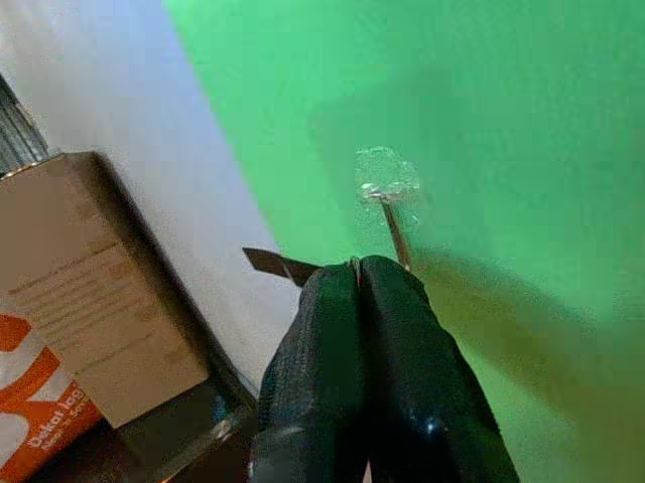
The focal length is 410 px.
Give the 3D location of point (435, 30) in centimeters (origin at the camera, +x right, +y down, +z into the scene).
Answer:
(2.0, -3.7, 7.1)

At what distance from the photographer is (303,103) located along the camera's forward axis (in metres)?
0.115

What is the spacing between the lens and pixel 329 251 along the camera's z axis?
15.5cm

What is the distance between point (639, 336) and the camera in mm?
70

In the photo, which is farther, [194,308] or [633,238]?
[194,308]

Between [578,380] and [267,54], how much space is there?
11.4cm

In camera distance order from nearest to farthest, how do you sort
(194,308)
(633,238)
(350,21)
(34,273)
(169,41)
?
1. (633,238)
2. (350,21)
3. (169,41)
4. (34,273)
5. (194,308)

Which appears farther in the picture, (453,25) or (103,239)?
(103,239)

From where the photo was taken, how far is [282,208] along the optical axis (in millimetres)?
176

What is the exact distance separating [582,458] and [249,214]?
171 millimetres

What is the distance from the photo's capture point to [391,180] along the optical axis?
10.2 cm

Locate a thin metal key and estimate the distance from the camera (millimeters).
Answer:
(394, 232), 112 millimeters

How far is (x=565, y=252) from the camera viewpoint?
0.073 metres

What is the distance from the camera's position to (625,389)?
77 millimetres

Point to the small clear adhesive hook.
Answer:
(386, 179)

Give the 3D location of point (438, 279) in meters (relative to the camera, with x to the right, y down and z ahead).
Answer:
(0.031, 0.011, 0.106)

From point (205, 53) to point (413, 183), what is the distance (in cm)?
11.0

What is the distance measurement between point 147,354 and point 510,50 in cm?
67.4

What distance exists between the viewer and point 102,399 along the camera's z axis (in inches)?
25.06
